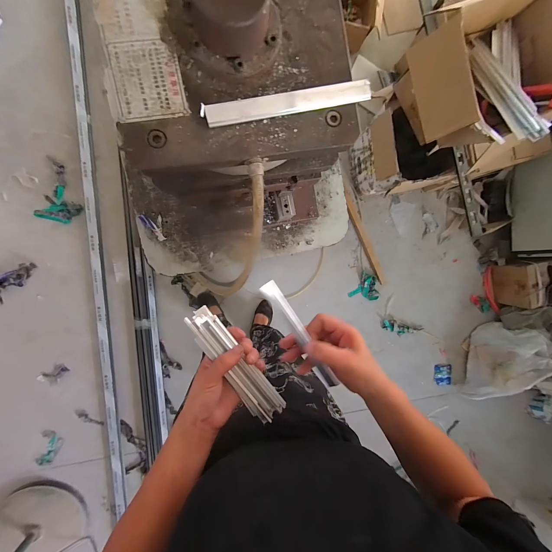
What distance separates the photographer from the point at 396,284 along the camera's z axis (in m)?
1.509

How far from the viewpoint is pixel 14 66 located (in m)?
1.184

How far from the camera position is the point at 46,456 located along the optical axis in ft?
4.288

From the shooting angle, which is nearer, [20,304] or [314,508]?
[314,508]

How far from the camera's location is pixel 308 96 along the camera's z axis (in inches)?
9.46

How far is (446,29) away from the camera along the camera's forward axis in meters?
0.757

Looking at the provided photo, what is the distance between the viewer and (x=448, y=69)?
0.780 metres

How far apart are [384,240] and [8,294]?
1993 mm

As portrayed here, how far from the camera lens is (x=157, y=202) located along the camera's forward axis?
489 millimetres

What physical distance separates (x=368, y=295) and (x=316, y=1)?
138.8 cm

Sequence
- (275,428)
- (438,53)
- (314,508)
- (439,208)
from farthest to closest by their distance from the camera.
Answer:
(439,208), (438,53), (275,428), (314,508)

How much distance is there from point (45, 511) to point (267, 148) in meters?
2.076

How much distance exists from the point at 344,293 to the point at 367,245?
1.006ft

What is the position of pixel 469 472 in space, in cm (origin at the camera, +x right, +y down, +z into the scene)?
(25.3, 25.6, 33.2)

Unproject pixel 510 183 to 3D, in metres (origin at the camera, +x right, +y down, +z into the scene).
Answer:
(1.274, -0.502, 1.381)

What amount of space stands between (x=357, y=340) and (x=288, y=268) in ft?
3.648

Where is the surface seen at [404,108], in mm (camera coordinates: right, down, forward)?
(556, -725, 1104)

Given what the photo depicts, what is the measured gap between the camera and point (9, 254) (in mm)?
1218

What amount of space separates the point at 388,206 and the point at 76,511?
93.73 inches

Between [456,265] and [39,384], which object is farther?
[456,265]

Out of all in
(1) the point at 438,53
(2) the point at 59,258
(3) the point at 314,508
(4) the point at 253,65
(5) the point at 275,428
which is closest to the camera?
(4) the point at 253,65

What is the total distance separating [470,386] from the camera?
1521 millimetres

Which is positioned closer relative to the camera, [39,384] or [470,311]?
[39,384]
